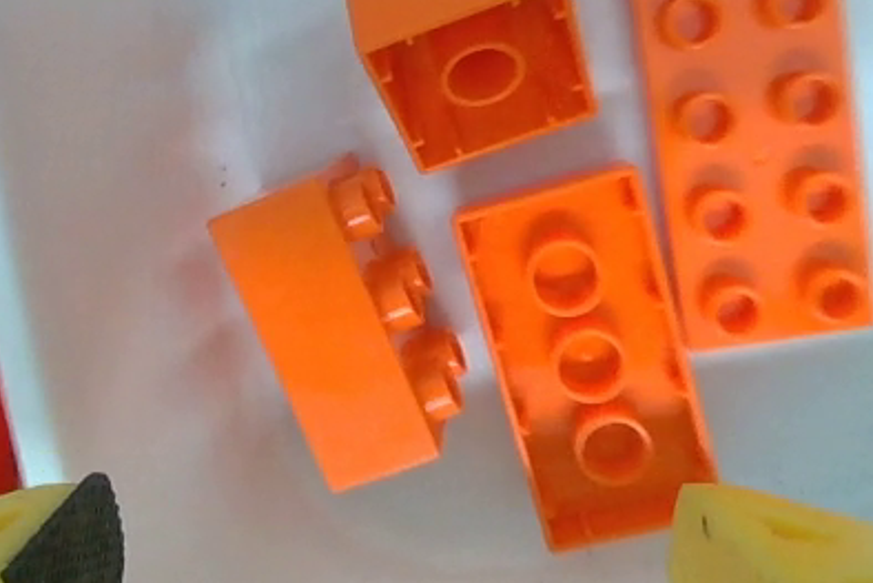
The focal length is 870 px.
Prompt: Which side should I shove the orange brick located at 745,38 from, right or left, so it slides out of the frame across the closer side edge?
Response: Left.

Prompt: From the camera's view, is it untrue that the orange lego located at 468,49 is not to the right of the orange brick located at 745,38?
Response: No.

